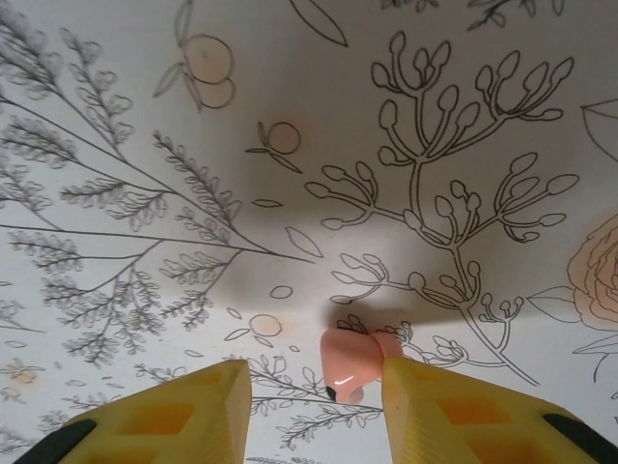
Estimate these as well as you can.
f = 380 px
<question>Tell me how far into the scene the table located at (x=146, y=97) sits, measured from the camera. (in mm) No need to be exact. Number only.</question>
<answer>76</answer>
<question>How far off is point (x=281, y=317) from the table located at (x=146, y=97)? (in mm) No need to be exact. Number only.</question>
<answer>64</answer>
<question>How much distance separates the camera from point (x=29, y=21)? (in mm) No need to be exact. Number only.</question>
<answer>71</answer>
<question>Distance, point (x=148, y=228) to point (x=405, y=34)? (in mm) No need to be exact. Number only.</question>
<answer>72</answer>
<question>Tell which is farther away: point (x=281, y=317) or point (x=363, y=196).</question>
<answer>point (x=281, y=317)</answer>
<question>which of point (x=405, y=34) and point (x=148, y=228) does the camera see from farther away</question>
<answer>point (x=148, y=228)</answer>
